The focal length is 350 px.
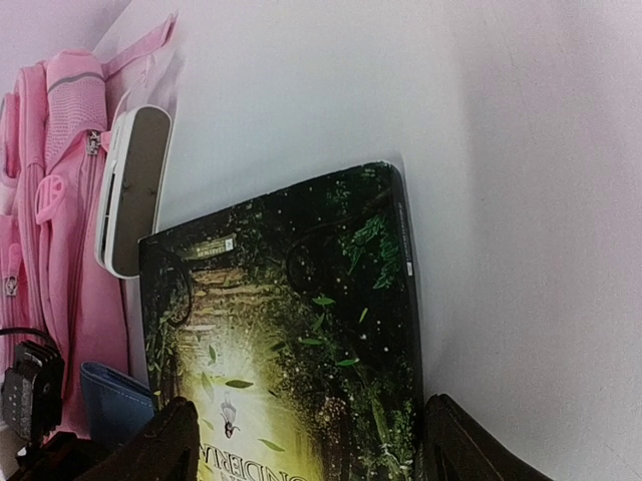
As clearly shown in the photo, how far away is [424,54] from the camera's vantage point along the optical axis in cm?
10.6

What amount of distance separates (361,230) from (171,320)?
109 mm

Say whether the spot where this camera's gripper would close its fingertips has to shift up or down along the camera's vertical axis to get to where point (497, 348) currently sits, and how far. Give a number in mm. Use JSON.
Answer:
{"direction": "up", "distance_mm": 20}

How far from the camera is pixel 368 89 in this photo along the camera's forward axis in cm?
11.9

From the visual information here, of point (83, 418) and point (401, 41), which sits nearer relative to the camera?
point (401, 41)

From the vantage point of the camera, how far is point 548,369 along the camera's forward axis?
7.8cm

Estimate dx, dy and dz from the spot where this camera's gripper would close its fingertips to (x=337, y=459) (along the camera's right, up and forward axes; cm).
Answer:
(0.6, -2.4, 0.8)

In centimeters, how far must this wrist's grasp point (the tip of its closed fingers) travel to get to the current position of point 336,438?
1.9

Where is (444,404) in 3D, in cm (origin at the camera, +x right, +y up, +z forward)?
(3.7, -4.6, 8.6)

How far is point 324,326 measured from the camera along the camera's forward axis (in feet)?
0.359

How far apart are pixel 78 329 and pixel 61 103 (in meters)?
0.194

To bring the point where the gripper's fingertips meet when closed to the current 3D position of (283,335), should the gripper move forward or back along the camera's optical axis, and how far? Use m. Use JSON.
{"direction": "forward", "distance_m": 0.024}

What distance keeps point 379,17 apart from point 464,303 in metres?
0.112

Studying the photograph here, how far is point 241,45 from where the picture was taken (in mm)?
167

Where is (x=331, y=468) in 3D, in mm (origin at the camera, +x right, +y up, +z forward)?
(6, -79, 103)

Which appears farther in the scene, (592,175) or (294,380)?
(294,380)

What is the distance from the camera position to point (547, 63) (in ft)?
0.265

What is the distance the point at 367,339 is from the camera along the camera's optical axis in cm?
10.1

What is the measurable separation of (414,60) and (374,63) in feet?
0.054

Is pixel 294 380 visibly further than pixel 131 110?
No

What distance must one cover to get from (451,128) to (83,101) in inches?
11.60

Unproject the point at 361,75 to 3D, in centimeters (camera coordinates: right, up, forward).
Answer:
(1.8, 6.3, 12.1)

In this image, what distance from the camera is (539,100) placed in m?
0.083

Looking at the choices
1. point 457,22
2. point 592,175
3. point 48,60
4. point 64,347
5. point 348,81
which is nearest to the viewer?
point 592,175

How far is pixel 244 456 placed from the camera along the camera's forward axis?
0.414ft

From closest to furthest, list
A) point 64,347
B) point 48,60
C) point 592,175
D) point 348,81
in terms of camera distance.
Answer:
point 592,175, point 348,81, point 64,347, point 48,60

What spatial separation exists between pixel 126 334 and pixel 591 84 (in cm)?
28.9
